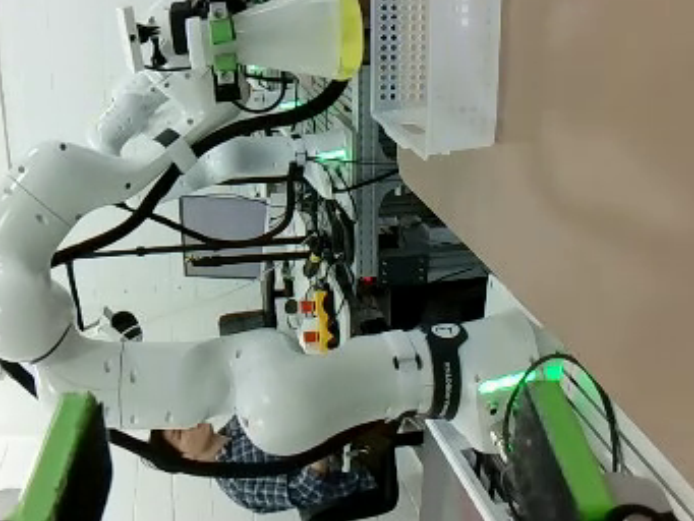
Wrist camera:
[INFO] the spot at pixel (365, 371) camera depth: 35.0 inches
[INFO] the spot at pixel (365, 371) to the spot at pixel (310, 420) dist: 4.0 inches
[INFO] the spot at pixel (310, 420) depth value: 32.5 inches
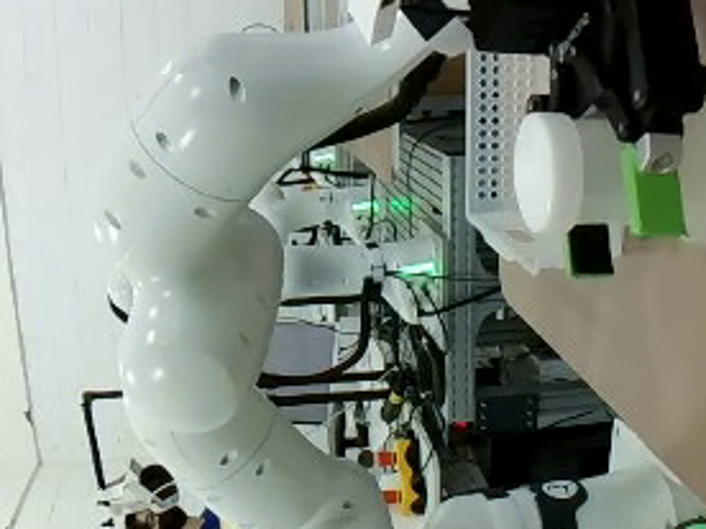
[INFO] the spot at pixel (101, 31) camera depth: 178.5 inches
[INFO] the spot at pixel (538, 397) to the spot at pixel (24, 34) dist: 137.9 inches
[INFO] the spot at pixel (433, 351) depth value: 80.7 inches
